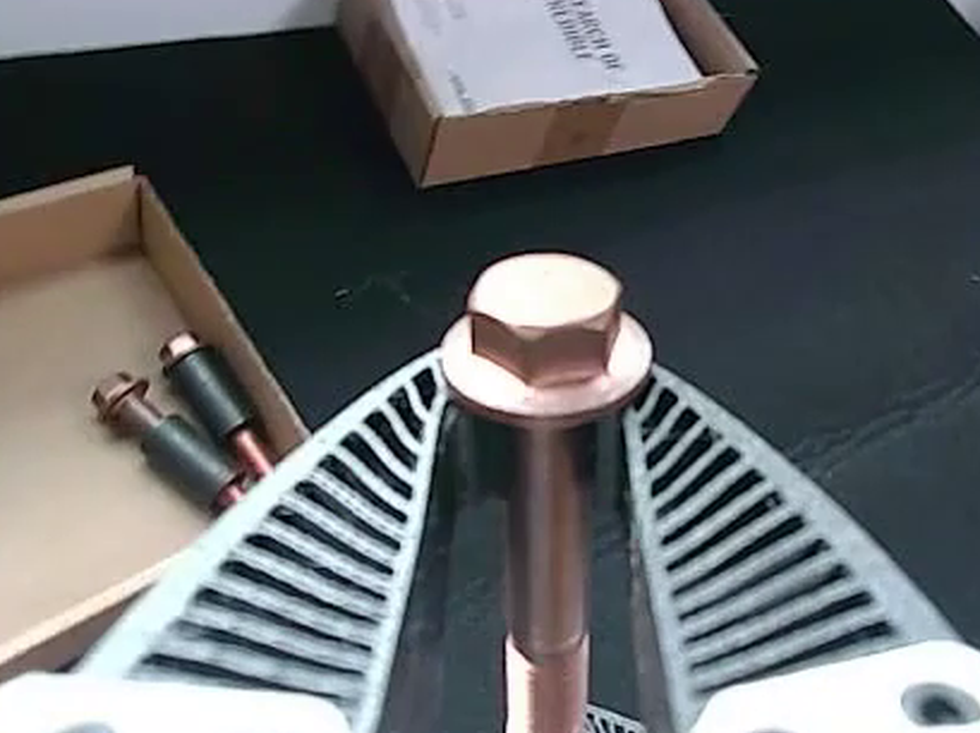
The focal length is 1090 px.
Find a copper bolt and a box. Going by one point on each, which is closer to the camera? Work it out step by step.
Copper bolt: at (545, 358), depth ≈ 11.6 cm
Box: at (518, 137), depth ≈ 59.5 cm
Comparison: 11.6 < 59.5
Closer to the camera: copper bolt
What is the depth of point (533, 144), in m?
0.607
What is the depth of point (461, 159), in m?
0.583
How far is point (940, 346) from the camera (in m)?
0.645
